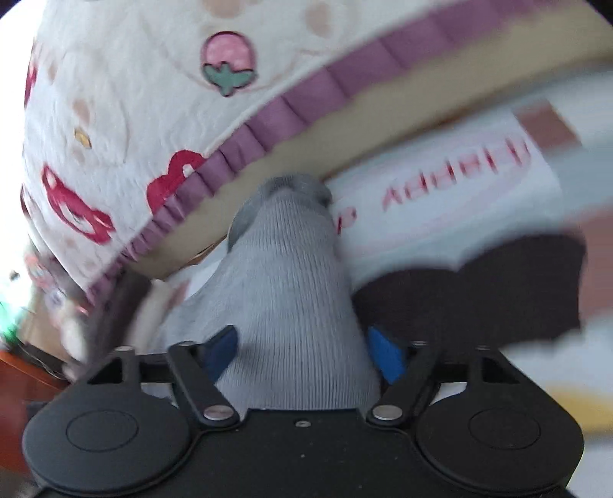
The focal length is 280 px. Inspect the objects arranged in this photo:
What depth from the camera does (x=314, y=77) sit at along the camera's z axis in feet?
0.793

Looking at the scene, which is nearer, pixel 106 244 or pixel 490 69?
pixel 490 69

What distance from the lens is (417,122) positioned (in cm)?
26.3

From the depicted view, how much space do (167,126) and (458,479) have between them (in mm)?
402

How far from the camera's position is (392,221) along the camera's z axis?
0.226 meters

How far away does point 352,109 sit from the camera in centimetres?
26.8

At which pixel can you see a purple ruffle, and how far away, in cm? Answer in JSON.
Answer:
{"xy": [244, 145], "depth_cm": 32.7}

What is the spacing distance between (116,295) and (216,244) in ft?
0.750

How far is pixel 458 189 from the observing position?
19.5 cm

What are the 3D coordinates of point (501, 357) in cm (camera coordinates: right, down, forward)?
(6.4, 3.0, 7.3)

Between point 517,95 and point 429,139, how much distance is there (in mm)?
114

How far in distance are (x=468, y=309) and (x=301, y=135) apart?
257mm

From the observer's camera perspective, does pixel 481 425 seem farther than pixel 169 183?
No

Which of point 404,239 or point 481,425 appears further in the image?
point 404,239

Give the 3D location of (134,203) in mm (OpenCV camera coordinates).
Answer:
(-306, -110, 443)

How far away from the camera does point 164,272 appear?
0.641 metres

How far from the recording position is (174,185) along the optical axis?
39.5cm

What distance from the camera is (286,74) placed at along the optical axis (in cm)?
24.3
